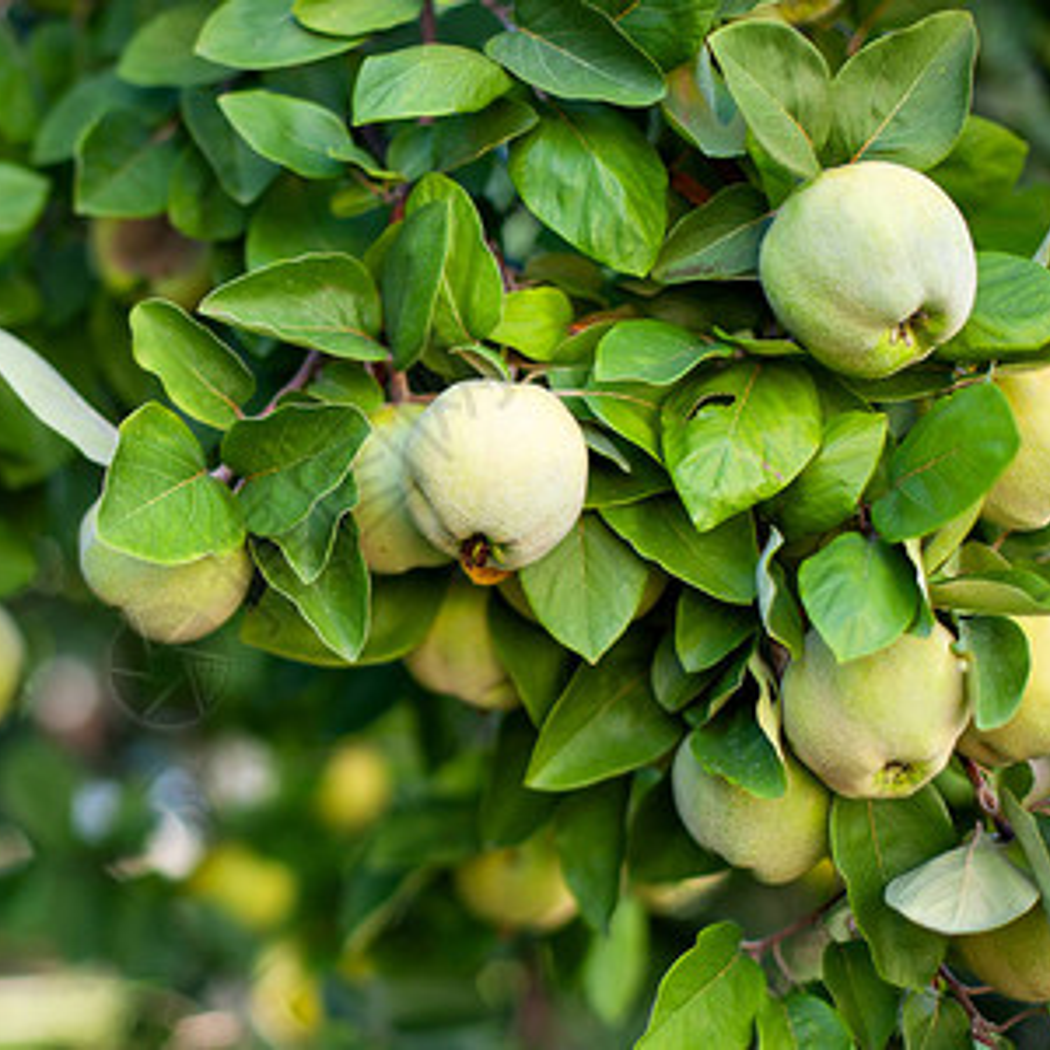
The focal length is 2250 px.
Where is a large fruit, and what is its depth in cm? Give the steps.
Location: (869, 267)
Edges: (771, 225), (971, 309)
Apparent size = √((971 − 771)² + (309 − 225)²) = 217 px
Actual size ≈ 8.0 cm
Depth = focal length × actual size / apparent size = 2250 × 8.0 / 217 = 82.9 cm
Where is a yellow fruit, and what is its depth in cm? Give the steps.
Location: (495, 474)
Edges: (491, 582), (498, 383)
Apparent size = √((498 − 491)² + (582 − 383)²) = 199 px
Actual size ≈ 7.4 cm
Depth = focal length × actual size / apparent size = 2250 × 7.4 / 199 = 83.7 cm
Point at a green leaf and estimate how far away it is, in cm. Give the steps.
Location: (880, 862)
Edges: (883, 799), (901, 985)
Apparent size = √((901 − 883)² + (985 − 799)²) = 187 px
Actual size ≈ 7.2 cm
Depth = focal length × actual size / apparent size = 2250 × 7.2 / 187 = 86.6 cm
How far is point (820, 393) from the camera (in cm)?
88.4
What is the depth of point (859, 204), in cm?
83.7
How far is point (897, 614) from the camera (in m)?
0.81
